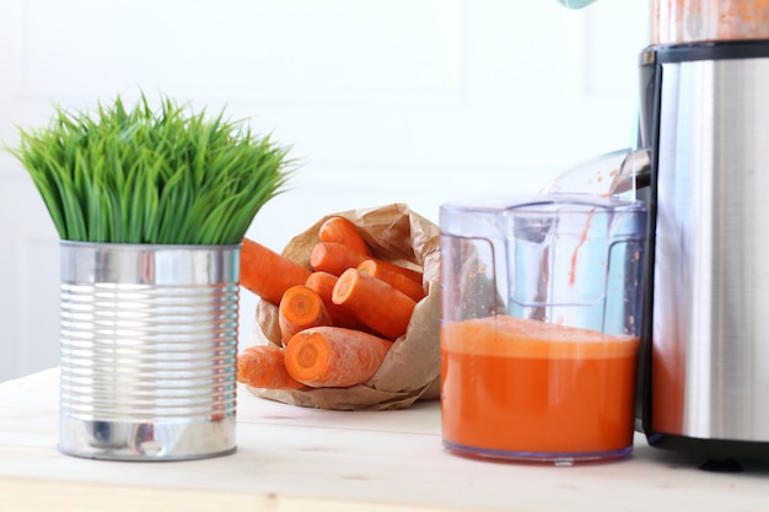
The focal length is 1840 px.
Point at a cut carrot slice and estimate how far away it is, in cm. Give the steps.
Location: (334, 356)
Edge pixels: (286, 359), (386, 354)
Apparent size = sqrt((386 - 286)**2 + (359 - 354)**2) = 100 px
Real size ~ 6.4 cm
Depth = focal length * real size / apparent size = 1840 * 6.4 / 100 = 117.8 cm
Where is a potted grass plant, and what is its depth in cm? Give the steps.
Location: (150, 269)
Edge pixels: (145, 97), (148, 458)
Apparent size = sqrt((148 - 145)**2 + (458 - 97)**2) = 361 px
Real size ~ 19.0 cm
Depth = focal length * real size / apparent size = 1840 * 19.0 / 361 = 96.8 cm
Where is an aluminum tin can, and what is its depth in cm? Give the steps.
Location: (148, 351)
Edge pixels: (143, 459), (152, 246)
Apparent size = sqrt((152 - 143)**2 + (459 - 246)**2) = 213 px
Real size ~ 11.3 cm
Depth = focal length * real size / apparent size = 1840 * 11.3 / 213 = 97.6 cm
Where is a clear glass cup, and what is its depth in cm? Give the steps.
Location: (541, 327)
Edge pixels: (533, 459), (548, 194)
Apparent size = sqrt((548 - 533)**2 + (459 - 194)**2) = 265 px
Real size ~ 14.4 cm
Depth = focal length * real size / apparent size = 1840 * 14.4 / 265 = 100.0 cm
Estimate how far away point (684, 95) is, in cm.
97.8
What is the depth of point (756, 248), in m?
0.958
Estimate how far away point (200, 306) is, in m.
0.967
